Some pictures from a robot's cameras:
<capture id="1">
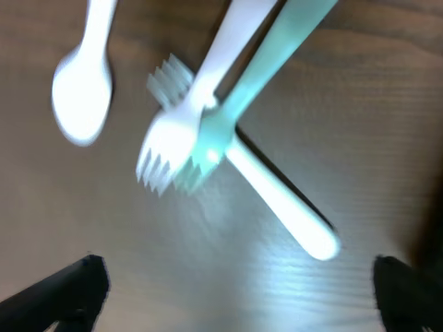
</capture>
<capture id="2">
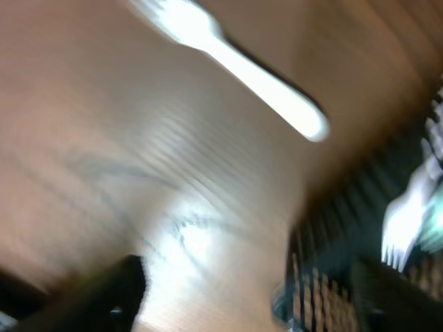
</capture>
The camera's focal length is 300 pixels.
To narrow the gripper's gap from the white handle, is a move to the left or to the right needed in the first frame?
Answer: Right.
